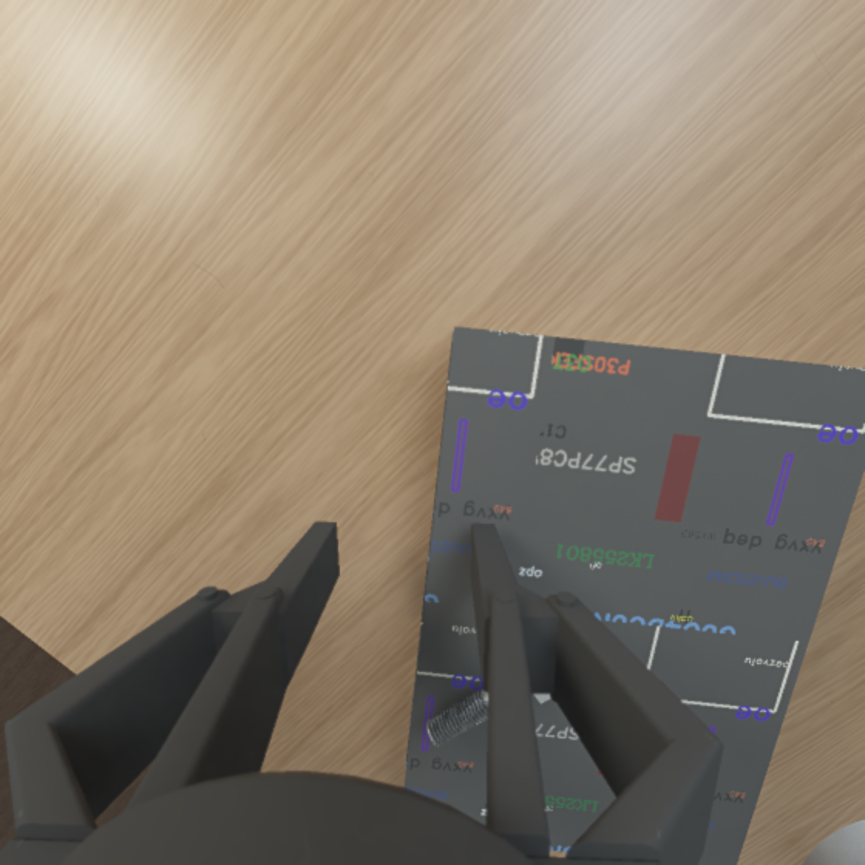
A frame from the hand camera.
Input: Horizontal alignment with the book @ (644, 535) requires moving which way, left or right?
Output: Right.
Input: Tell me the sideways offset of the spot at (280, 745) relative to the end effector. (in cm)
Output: 7.1 cm left.
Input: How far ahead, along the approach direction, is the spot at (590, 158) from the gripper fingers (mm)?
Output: About 41 mm.
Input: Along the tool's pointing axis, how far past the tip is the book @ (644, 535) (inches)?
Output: About 0.2 in.
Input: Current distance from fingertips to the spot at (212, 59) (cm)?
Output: About 19.9 cm.
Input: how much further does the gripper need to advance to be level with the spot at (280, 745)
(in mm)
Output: About 33 mm.
